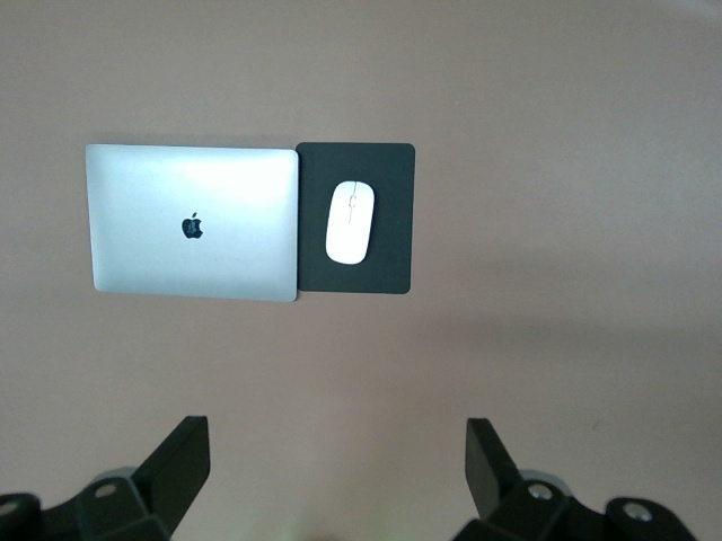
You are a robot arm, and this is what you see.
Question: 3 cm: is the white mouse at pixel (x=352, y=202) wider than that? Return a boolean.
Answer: True

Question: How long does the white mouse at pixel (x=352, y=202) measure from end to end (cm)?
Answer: 11.1 cm.

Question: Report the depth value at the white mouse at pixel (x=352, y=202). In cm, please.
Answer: 59.2 cm.

